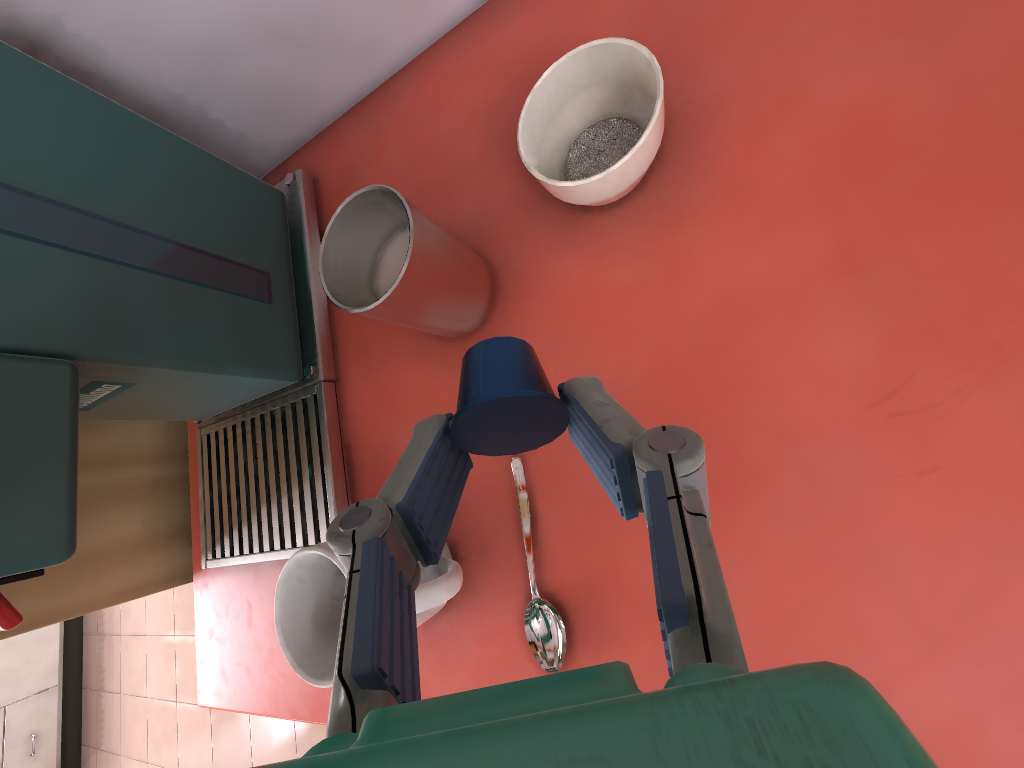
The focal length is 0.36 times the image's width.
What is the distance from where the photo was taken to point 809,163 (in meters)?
0.228

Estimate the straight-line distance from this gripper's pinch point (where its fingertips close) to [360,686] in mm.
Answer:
74

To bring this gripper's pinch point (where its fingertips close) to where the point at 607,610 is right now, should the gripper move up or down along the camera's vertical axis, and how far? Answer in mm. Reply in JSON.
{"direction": "down", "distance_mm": 127}

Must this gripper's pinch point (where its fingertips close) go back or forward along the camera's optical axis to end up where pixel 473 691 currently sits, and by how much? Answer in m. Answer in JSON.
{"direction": "back", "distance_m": 0.080}

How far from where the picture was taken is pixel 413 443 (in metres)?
0.120

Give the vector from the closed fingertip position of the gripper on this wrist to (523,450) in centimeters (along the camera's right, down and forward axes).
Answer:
(0.3, 0.5, 1.2)

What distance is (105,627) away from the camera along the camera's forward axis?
2398 millimetres

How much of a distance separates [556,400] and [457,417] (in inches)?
1.13

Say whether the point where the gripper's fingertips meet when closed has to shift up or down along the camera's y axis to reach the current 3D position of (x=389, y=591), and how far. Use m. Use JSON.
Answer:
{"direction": "down", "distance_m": 0.024}

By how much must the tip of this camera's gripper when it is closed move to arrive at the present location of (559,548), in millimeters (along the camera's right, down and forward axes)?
(32, 95, 149)

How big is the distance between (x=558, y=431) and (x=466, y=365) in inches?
1.44

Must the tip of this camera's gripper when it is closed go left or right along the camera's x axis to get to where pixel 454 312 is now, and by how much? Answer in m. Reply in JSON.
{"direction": "left", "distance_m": 0.042}

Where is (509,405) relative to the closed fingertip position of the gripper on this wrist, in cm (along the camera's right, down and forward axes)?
(-0.1, -1.2, -1.4)

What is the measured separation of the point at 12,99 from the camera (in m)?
0.250

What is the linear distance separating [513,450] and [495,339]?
39 millimetres

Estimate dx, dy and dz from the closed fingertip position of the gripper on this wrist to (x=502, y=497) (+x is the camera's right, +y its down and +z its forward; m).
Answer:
(-0.008, 0.066, 0.172)

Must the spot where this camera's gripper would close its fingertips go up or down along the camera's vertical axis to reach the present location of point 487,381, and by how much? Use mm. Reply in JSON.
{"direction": "up", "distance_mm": 19}

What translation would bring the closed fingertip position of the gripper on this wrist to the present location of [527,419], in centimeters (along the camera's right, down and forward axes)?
(0.4, -0.8, -0.6)

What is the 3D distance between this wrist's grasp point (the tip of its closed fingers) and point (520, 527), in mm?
184

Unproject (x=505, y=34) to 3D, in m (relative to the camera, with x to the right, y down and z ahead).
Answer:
(-0.005, -0.293, 0.334)
